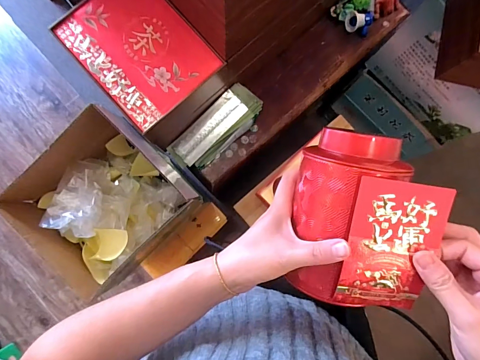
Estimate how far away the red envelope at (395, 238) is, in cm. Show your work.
Edges: (412, 182), (382, 305)
Real size ≈ 10.5 cm
Size in the image = √((412 - 382)² + (305 - 182)²) = 127 px
Focal length ≈ 320 px
Distance from the camera = focal length · real size / size in the image = 320 · 10.5 / 127 = 26.5 cm
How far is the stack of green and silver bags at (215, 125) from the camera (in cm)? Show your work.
Edges: (182, 162), (254, 94)
Real size ≈ 28.0 cm
Size in the image = √((254 - 182)² + (162 - 94)²) = 99 px
Distance from the camera = focal length · real size / size in the image = 320 · 28.0 / 99 = 90.5 cm
